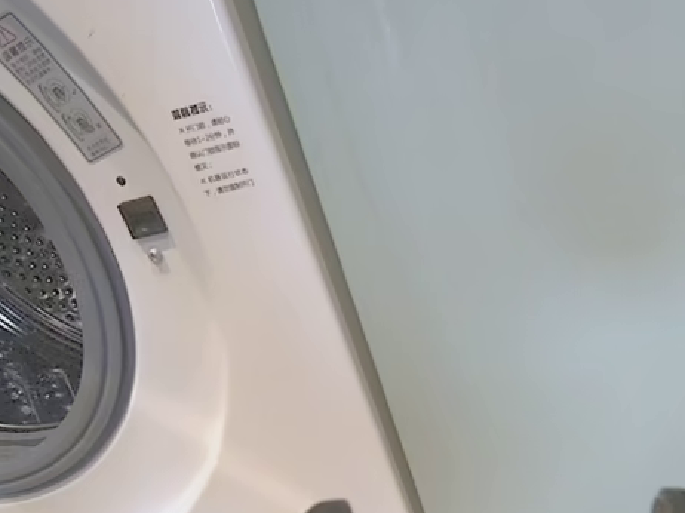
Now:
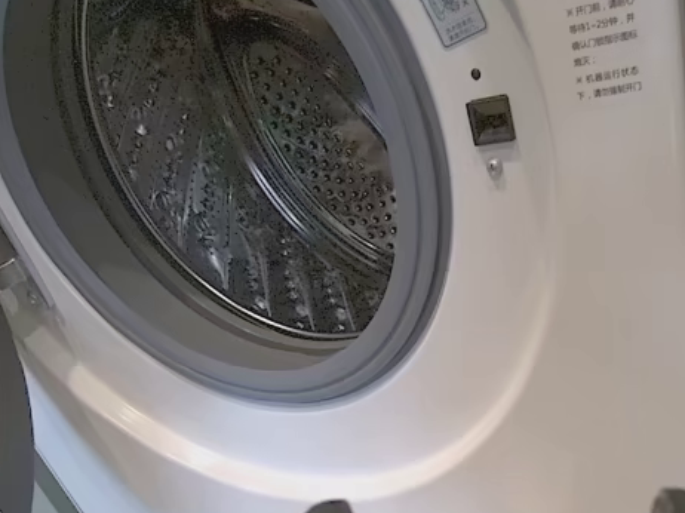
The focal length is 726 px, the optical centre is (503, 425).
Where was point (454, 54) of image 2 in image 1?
[98, 166]
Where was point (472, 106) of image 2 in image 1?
[123, 206]
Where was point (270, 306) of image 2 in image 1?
out of view
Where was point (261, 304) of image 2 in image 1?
out of view
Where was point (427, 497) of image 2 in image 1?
out of view
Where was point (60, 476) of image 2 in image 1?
out of view
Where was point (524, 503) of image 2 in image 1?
out of view
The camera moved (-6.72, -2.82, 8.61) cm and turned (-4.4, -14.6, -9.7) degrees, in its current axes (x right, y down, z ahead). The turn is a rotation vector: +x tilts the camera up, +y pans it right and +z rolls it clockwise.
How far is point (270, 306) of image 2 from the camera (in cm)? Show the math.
Same point in image 1: out of view, so can't triangulate
Depth ≈ 58.3 cm
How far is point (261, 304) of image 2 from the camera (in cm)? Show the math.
Same point in image 1: out of view, so can't triangulate
Depth ≈ 58.6 cm
